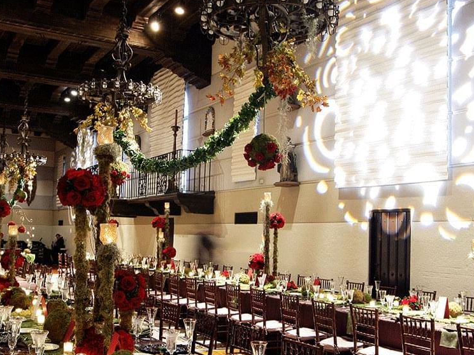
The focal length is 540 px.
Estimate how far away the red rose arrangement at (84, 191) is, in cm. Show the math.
Edge pixels: (56, 189), (106, 189)
Actual size ≈ 28.2 cm
Size in pixels = 106 - 56 = 50 px
Distance = focal length * actual size / size in pixels = 540 * 28.2 / 50 = 304.6 cm
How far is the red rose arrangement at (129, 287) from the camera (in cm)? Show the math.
Edge pixels: (129, 268), (129, 312)
Actual size ≈ 24.7 cm
Size in pixels = 312 - 268 = 44 px
Distance = focal length * actual size / size in pixels = 540 * 24.7 / 44 = 303.1 cm
